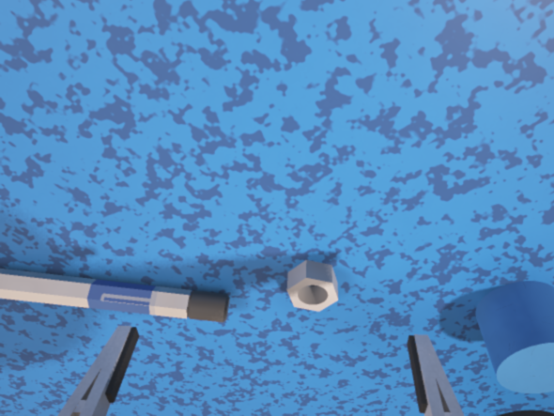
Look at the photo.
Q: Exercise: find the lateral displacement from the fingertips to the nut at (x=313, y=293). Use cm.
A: 1.1 to the right
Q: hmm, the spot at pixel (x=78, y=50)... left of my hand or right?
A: left
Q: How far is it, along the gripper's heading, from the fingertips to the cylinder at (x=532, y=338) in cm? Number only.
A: 1.5
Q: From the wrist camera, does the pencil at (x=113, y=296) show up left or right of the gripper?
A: left
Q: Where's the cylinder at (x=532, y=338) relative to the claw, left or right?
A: right
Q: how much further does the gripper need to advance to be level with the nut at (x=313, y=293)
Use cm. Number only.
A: 3.4
